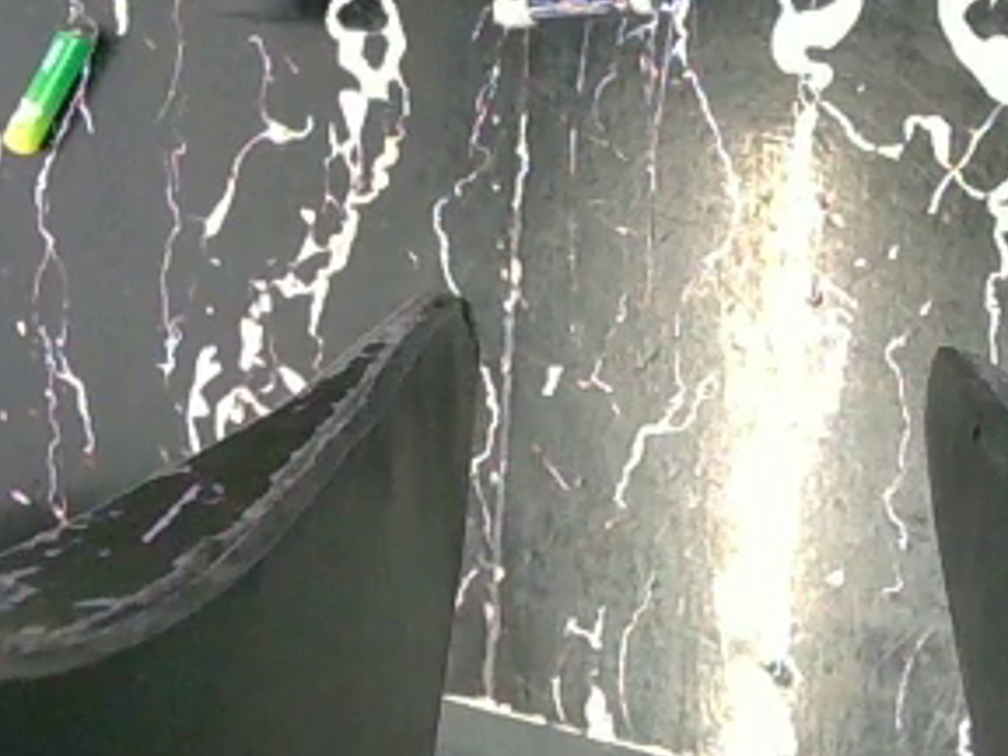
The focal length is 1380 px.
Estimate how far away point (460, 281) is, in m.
0.360
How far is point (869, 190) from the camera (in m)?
0.314
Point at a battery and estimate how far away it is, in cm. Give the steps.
Position in the image: (68, 57)
Endpoints: (20, 152), (83, 27)
Size in the image = √((83 - 20)² + (152 - 27)²) = 140 px
True size ≈ 4.4 cm
Distance from the camera = focal length × true size / size in the image = 1380 × 4.4 / 140 = 43.4 cm
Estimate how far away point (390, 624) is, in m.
0.113
